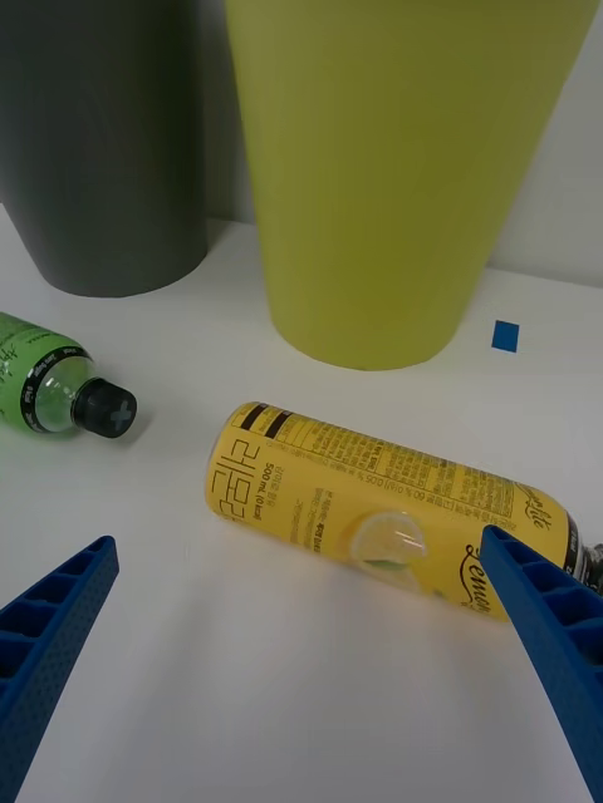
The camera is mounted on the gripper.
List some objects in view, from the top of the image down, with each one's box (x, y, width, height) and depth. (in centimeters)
yellow bin: [226, 0, 373, 369], 23.5 cm
dark gray bin: [0, 0, 206, 296], 31.1 cm
green plastic bottle: [0, 312, 137, 126], 27.7 cm
yellow lemon drink bottle: [206, 403, 397, 216], 21.3 cm

